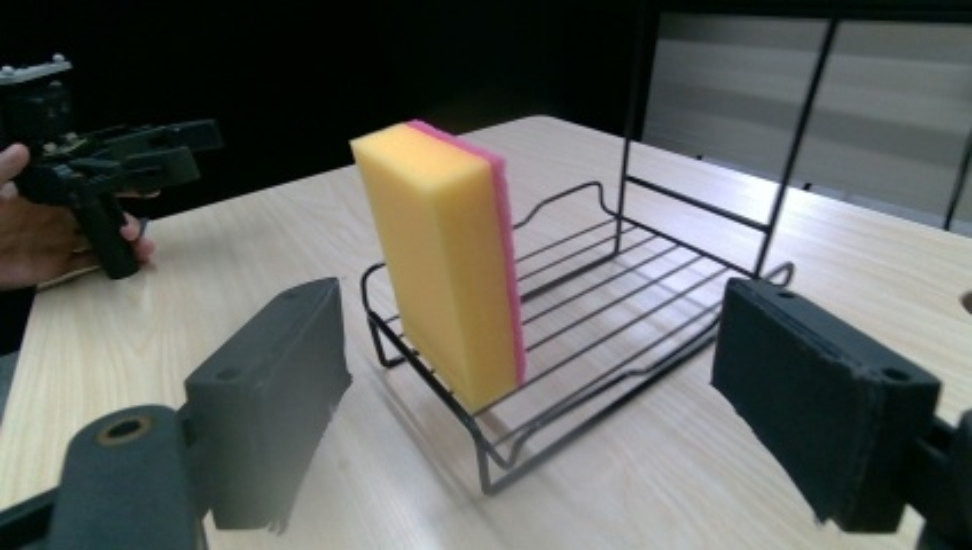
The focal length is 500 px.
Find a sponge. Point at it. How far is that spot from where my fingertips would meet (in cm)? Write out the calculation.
Where the fingertips would meet: pixel (524, 312), depth ≈ 11.2 cm
Sponge: pixel (434, 177), depth ≈ 16.0 cm
Forward = object depth - fingertip depth = 16.0 - 11.2 = 4.8 cm
Right of the fingertips ≈ -2.5 cm
Down from the fingertips ≈ -4.0 cm
Straight-line distance = √(forward² + right² + down²) = √(4.8² + (-2.5)² + (-4.0)²) = 6.7 cm
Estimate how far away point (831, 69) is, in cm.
113.9
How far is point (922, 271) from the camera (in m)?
0.328
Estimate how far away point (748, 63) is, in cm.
127.1
